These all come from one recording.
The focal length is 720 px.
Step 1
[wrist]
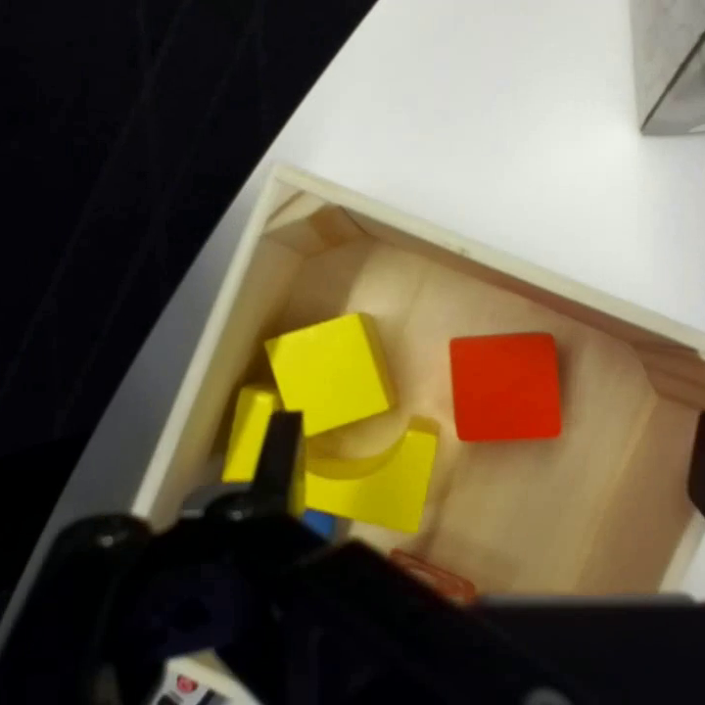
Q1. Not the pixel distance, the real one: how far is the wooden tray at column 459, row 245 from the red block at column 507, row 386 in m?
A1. approx. 0.049 m

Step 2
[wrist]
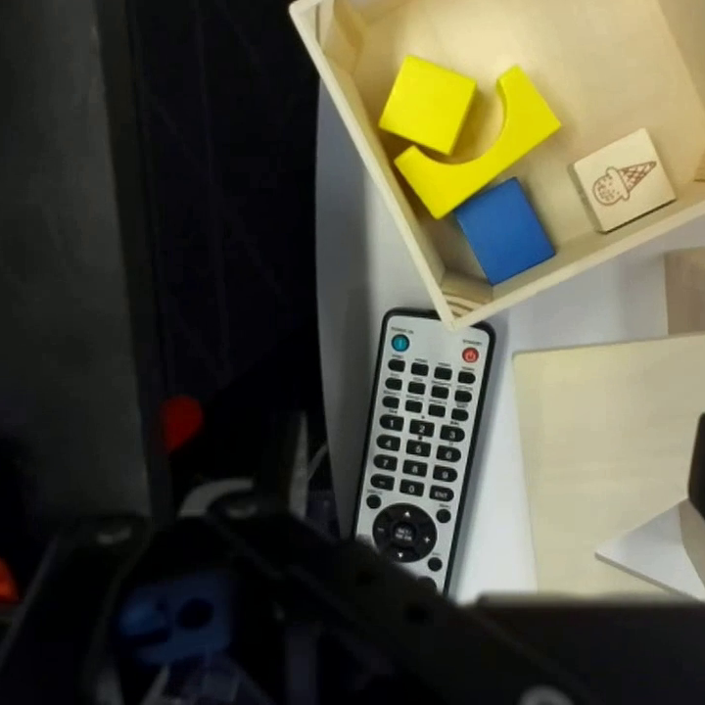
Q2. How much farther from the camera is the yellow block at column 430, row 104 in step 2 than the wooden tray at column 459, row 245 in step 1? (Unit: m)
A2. 0.115 m

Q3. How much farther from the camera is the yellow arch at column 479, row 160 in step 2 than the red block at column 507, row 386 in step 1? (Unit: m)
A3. 0.090 m

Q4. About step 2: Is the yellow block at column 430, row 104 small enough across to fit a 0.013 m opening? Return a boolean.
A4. false

